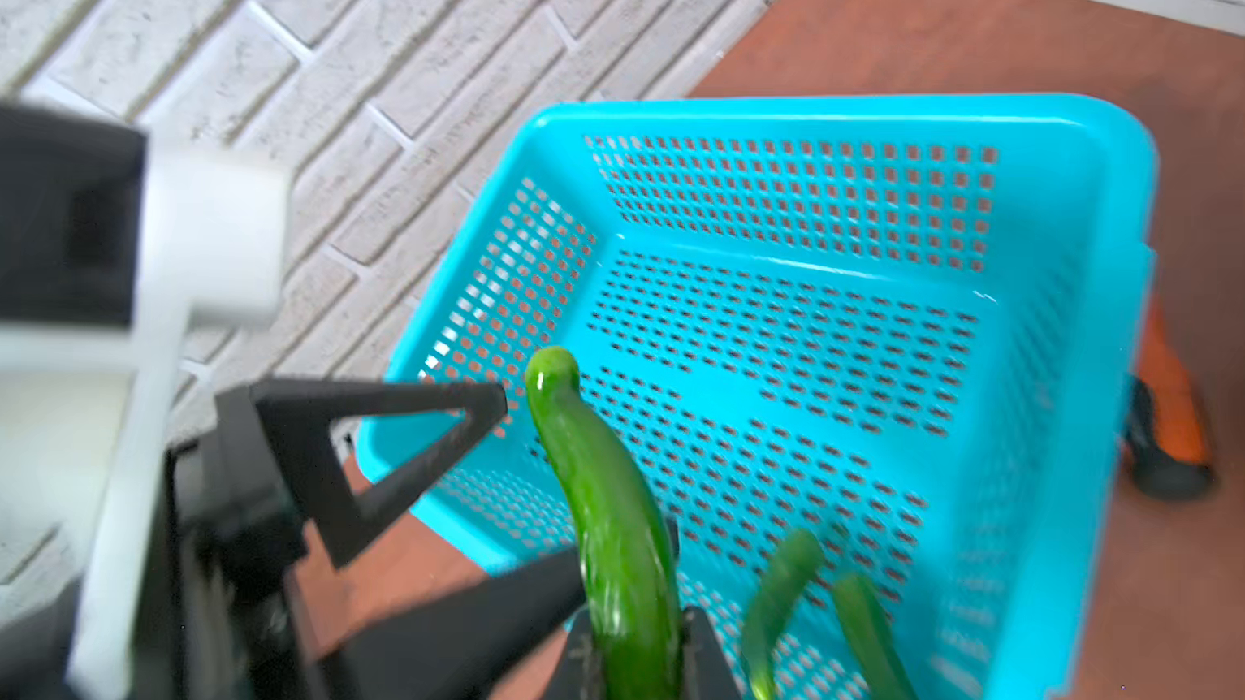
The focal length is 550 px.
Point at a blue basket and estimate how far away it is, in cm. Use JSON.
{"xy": [836, 290], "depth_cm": 34.6}
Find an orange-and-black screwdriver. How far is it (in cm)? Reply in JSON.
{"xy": [1166, 422], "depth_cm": 22.9}
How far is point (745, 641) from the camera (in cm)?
23.3
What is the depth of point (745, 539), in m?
0.312
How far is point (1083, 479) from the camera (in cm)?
16.9
